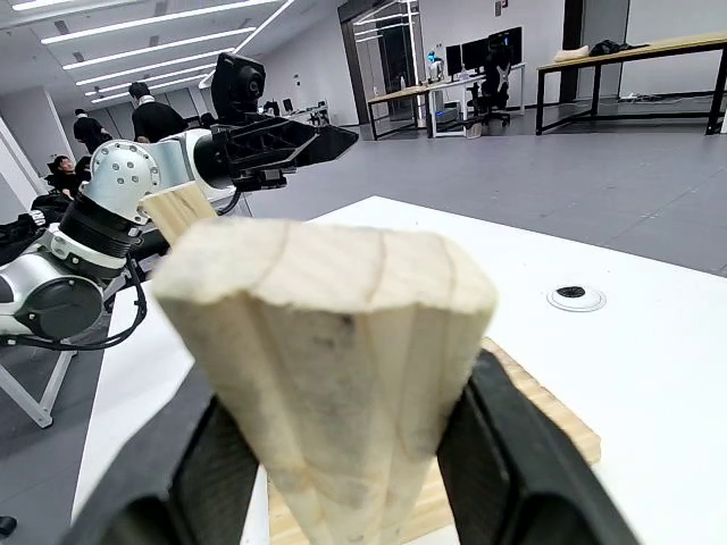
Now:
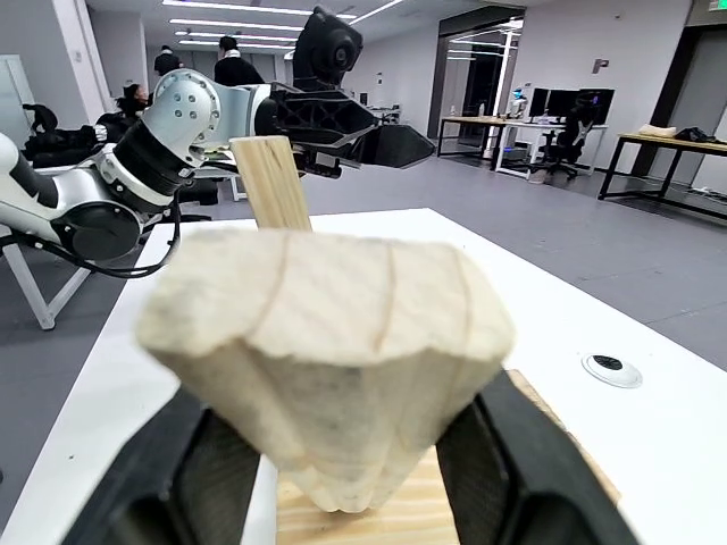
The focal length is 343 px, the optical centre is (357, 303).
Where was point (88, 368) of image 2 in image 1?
[88, 453]
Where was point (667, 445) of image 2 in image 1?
[641, 353]
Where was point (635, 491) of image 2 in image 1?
[621, 404]
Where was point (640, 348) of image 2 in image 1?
[596, 269]
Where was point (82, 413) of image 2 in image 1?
hidden
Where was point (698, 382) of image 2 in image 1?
[656, 285]
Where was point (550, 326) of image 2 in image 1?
[512, 275]
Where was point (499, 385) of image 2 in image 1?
on the gripper
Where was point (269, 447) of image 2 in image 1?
on the gripper
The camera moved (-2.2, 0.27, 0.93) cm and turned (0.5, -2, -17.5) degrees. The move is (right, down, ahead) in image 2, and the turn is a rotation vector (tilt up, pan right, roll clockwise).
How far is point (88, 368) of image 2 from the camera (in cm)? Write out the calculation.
Same point in image 1: (88, 453)
Lens distortion: small
With the camera's turn undone = (88, 453) rotated by (-0.5, 2, 17.5) degrees = (74, 368)
Shift in x = 74 - 88 = -14 px
Pixels from centre = 74 - 357 = -283 px
Depth = (focal length × move right - pixels from centre × move ahead) / shift = (343 × (-2.2) - (-283) × 0.93) / (-14) = (-754.6 - (-263.19)) / (-14) = -491.41 / (-14) = 35.1 cm
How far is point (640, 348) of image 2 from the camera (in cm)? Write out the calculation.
Same point in image 1: (596, 269)
Lens distortion: small
With the camera's turn undone = (596, 269) rotated by (-0.5, 2, 17.5) degrees = (613, 348)
Shift in x = 613 - 640 = -27 px
Pixels from centre = 613 - 357 = 256 px
Depth = (focal length × move right - pixels from centre × move ahead) / shift = (343 × (-2.2) - 256 × 0.93) / (-27) = (-754.6 - 238.08) / (-27) = -992.68 / (-27) = 36.8 cm
